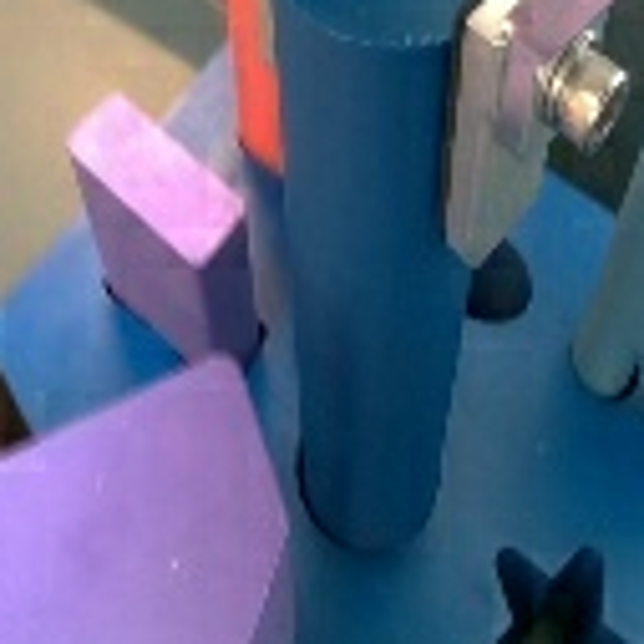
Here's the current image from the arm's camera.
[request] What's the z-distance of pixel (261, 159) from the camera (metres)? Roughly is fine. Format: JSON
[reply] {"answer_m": 0.29}
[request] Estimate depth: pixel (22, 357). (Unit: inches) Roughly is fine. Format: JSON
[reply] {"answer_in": 10}
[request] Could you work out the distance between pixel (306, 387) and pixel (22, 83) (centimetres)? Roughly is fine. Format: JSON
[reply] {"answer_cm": 25}
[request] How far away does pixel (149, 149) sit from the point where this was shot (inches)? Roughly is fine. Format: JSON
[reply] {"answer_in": 9}
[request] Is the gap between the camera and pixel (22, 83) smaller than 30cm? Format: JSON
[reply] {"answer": false}
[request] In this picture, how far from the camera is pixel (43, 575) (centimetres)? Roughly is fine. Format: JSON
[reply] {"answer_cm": 12}
